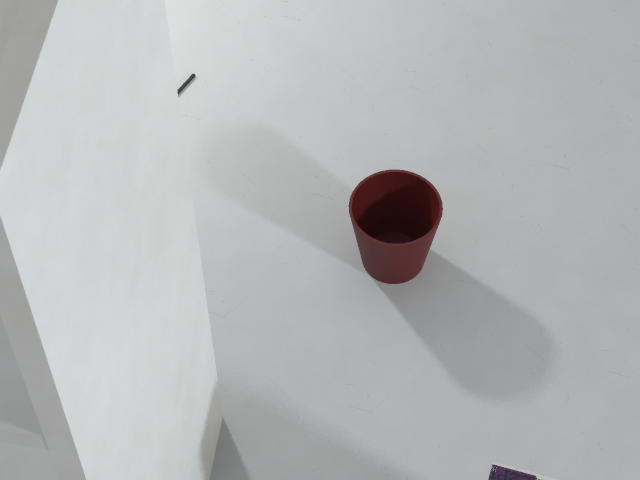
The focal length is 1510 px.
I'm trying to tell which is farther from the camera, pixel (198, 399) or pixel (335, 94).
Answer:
pixel (335, 94)
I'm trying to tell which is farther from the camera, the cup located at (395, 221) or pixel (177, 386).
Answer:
cup located at (395, 221)
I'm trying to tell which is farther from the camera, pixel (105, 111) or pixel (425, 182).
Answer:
pixel (425, 182)
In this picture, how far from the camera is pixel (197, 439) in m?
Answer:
1.31
